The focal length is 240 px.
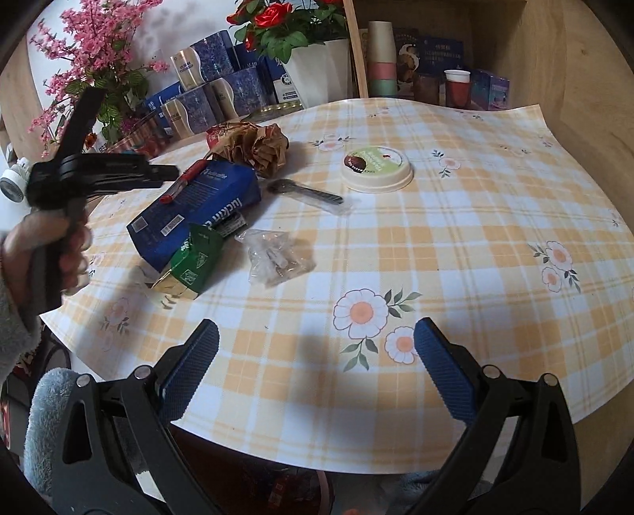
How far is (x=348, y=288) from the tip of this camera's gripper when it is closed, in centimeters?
5.8

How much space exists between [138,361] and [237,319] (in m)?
0.115

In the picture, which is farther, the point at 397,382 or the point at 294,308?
the point at 294,308

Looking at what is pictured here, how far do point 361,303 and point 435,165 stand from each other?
212 mm

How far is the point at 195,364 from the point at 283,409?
0.080 m

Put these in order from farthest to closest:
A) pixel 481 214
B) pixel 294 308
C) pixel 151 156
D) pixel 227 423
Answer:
pixel 151 156 > pixel 481 214 > pixel 294 308 > pixel 227 423

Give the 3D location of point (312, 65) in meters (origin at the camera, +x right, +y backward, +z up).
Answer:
(-0.010, -0.410, 0.405)

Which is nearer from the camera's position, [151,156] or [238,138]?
[238,138]

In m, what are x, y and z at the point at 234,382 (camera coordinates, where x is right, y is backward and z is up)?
(-0.058, -0.148, -0.090)

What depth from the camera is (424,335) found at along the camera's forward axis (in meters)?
0.096

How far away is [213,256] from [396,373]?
0.580 feet

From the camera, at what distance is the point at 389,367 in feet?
0.454

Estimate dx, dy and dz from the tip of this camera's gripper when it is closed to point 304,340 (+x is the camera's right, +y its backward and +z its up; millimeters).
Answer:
(-10, -33, -24)

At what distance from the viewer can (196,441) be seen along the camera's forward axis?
0.118 metres

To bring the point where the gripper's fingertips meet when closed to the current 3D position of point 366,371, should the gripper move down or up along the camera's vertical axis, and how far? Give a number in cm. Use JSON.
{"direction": "down", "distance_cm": 3.8}

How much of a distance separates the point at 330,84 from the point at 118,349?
0.604m

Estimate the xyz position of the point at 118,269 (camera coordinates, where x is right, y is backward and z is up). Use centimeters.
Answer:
(-28.2, -26.0, -2.2)

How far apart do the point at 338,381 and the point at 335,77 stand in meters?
0.566

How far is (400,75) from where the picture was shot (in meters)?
0.531

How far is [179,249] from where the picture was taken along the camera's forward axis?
0.626 feet

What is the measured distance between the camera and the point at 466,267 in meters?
0.172

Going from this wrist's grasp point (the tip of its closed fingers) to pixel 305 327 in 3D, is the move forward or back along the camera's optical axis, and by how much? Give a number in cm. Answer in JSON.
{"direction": "forward", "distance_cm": 3.9}

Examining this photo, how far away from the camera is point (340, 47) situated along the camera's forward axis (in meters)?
0.392

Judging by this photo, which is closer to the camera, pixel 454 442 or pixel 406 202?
pixel 454 442

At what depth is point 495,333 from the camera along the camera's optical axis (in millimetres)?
132

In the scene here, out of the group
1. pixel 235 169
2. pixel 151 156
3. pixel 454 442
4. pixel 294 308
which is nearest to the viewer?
pixel 454 442

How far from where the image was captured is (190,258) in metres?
0.185
